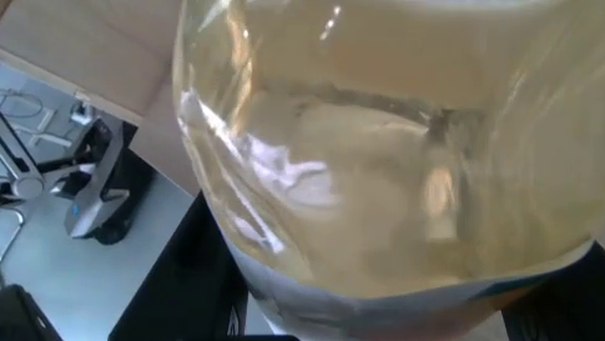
Checking: how far is point (175, 215) from point (151, 8)? Give it in m. Leave out the unit.
1.19
Checking: how far is point (107, 306) from point (41, 261)? Give it in m. Leave out the unit.
0.77
Checking: how far is point (151, 237) from point (18, 207)? Give it in m. Leave out the unit.
1.49
Say the depth of point (175, 215). Give it in m. Leave out the unit.
1.77
From where the camera stands, is point (151, 8) or point (18, 207) closer?
point (151, 8)
